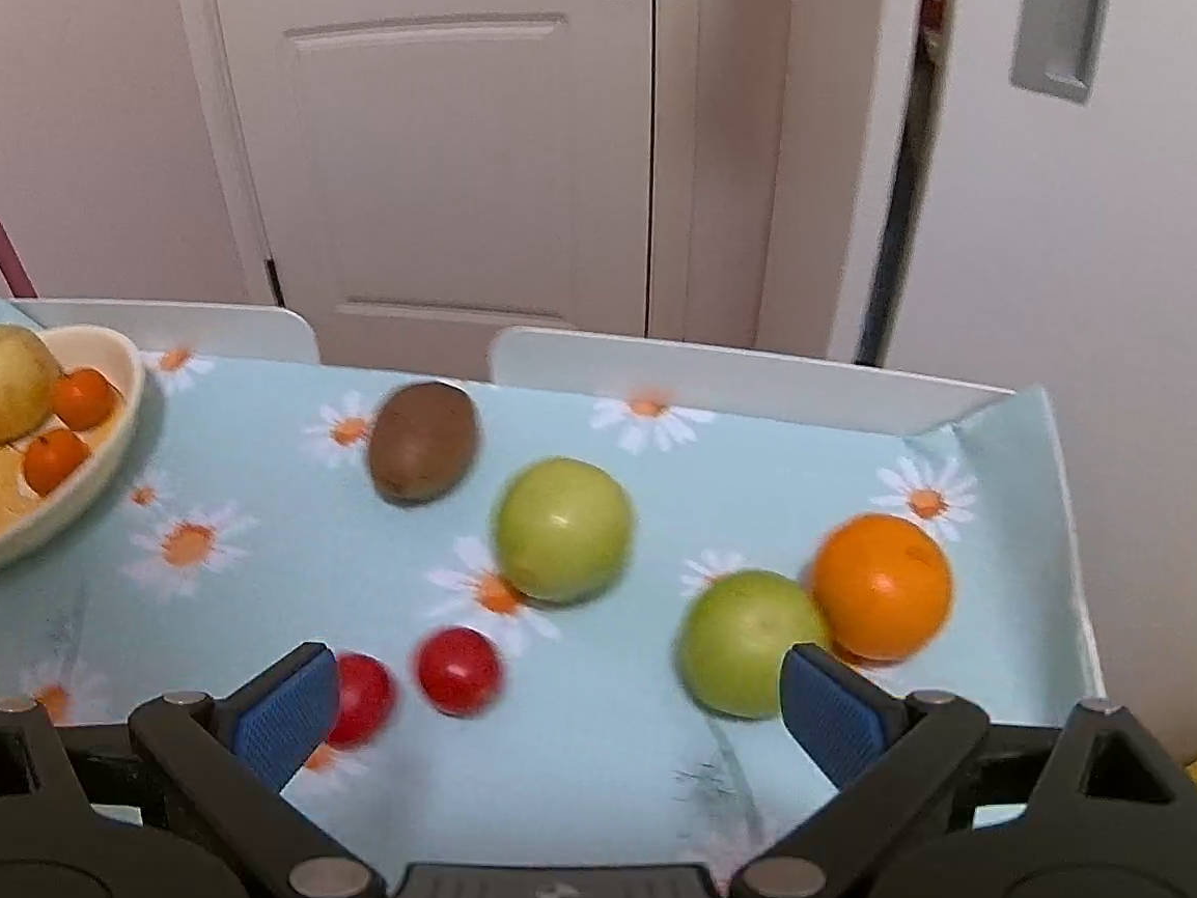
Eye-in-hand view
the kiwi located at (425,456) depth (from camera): 34.1 cm
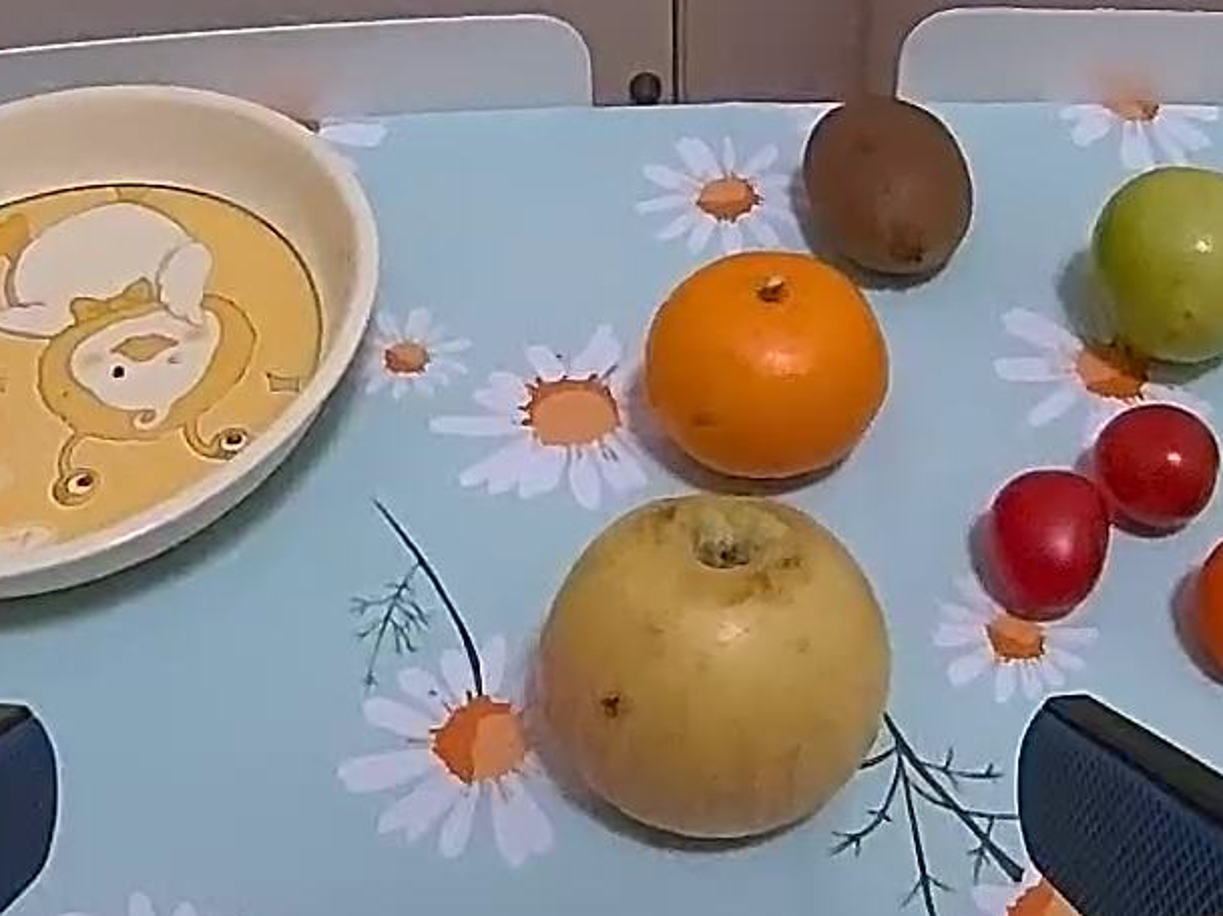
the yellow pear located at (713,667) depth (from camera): 28.4 cm
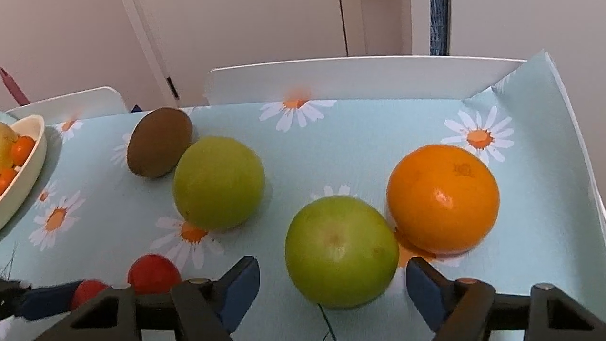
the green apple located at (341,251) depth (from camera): 14.2 cm
